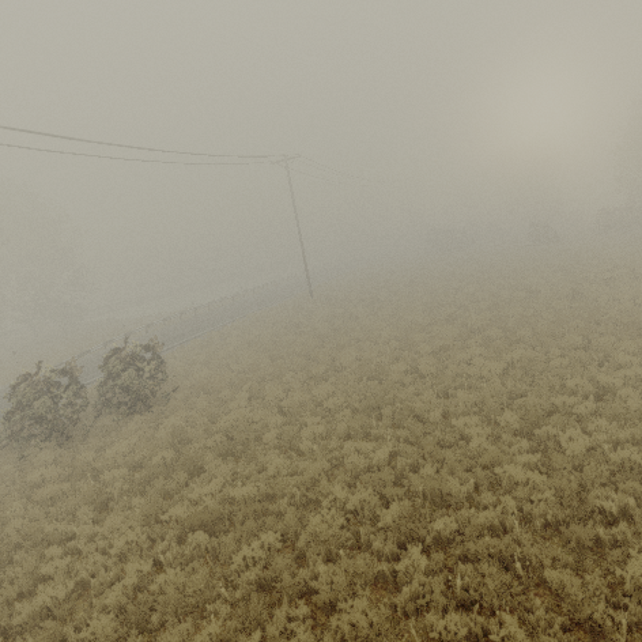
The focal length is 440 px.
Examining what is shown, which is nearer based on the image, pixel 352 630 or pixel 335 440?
pixel 352 630

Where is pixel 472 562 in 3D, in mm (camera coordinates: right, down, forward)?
(2428, 3818, 6922)

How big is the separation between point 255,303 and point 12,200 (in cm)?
2671

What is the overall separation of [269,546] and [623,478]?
6570 millimetres

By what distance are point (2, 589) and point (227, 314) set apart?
29928 millimetres

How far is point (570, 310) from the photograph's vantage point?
58.9ft

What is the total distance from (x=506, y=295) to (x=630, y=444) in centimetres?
1622

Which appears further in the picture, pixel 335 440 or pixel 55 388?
pixel 55 388

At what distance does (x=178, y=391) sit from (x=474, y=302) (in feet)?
51.5

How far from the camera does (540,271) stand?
28220 millimetres

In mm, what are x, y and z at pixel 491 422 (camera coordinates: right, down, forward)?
(4387, 2579, 10924)

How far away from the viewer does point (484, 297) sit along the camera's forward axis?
2413cm

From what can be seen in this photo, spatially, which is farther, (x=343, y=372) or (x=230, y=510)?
(x=343, y=372)

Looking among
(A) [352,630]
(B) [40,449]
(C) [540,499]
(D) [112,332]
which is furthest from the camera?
(D) [112,332]

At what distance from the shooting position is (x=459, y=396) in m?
12.1

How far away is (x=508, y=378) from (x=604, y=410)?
3.18 m

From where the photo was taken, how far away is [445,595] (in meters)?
6.43

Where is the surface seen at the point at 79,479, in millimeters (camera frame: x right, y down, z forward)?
(-6662, 4388, 12998)

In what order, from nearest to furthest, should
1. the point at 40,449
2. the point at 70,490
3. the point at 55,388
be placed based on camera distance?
1. the point at 70,490
2. the point at 40,449
3. the point at 55,388

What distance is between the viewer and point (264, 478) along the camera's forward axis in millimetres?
10597

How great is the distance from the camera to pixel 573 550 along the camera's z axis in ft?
22.0

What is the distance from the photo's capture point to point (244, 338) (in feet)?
84.5

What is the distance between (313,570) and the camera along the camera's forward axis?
289 inches
